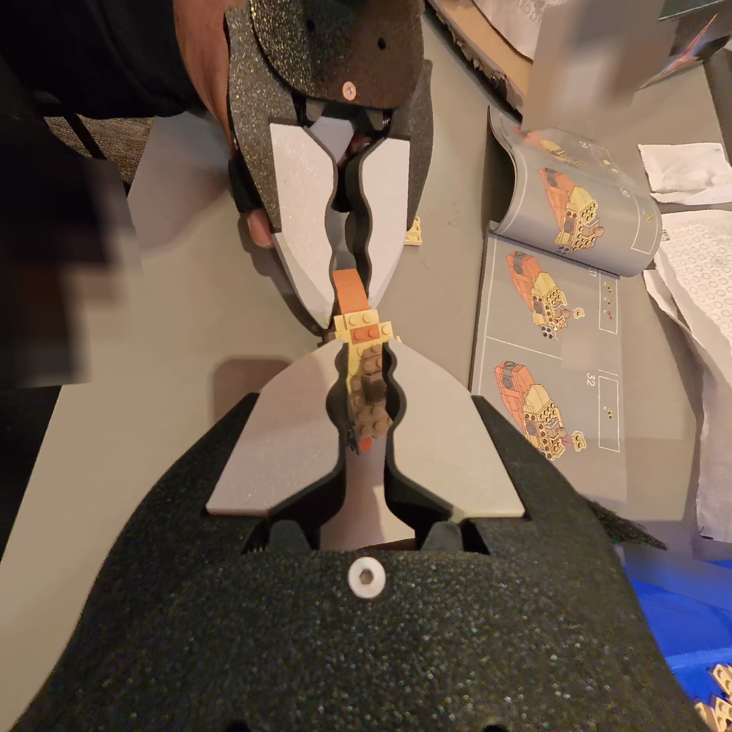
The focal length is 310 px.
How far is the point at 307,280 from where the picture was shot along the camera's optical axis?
0.153 metres

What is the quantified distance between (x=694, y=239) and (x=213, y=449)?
1.344 feet

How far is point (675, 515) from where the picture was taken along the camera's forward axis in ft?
0.739

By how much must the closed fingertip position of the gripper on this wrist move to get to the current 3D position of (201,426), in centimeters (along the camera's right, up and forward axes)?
(-9.4, -4.4, 3.2)

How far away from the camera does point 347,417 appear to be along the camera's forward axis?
0.165 m

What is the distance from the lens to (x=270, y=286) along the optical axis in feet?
0.671

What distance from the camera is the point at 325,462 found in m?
0.073

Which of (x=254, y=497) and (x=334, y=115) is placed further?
(x=334, y=115)

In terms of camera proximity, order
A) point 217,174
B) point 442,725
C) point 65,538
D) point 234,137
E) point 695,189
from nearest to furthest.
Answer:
point 442,725
point 234,137
point 65,538
point 217,174
point 695,189

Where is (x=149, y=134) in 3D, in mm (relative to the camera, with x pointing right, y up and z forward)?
(-150, 161, 213)

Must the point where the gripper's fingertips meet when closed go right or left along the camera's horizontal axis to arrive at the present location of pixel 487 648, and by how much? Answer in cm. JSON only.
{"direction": "right", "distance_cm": 1.7}

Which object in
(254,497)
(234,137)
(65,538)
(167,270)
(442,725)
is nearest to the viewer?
(442,725)

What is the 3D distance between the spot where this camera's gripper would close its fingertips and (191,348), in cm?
11.3

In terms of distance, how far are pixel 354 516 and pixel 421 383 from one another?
0.118 m

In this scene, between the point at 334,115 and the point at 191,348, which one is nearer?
the point at 334,115

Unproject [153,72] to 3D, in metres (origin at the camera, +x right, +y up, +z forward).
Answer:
(-0.127, 0.176, 0.184)

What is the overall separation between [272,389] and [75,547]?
15.0cm

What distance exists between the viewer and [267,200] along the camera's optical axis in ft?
0.432

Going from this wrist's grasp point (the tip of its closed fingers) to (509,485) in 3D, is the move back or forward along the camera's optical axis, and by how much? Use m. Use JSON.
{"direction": "back", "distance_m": 0.075}

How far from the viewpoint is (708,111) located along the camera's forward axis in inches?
14.38

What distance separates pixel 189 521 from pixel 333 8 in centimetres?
17.6

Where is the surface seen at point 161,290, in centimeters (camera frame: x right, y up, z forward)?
(-12.6, 4.7, 18.9)

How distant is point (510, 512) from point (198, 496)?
0.066 meters

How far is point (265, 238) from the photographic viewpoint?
158 millimetres

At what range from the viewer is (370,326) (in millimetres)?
161

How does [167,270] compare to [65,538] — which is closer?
[65,538]

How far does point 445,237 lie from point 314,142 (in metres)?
0.141
